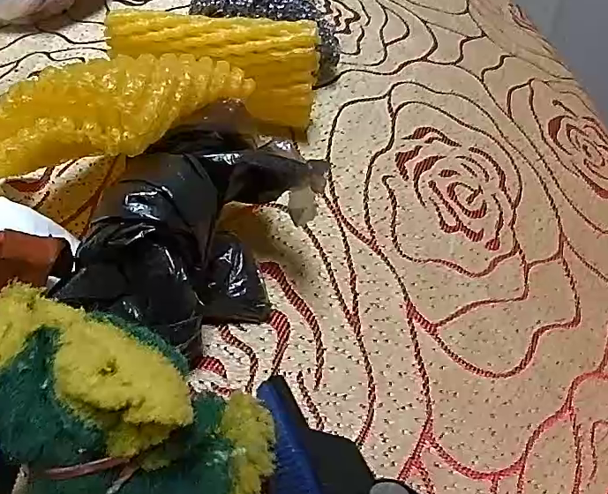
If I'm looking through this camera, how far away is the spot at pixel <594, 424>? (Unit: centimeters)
It's about 14.9 cm away.

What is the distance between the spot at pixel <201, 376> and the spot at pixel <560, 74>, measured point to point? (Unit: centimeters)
Somewhere around 27.3 cm.

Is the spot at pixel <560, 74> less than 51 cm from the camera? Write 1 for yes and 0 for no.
1

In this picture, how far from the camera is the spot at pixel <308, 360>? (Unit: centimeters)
14.9 cm.

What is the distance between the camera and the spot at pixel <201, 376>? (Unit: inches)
It's roughly 5.5 in from the lens.

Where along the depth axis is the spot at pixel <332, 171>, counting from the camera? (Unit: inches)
That's 7.8 in.

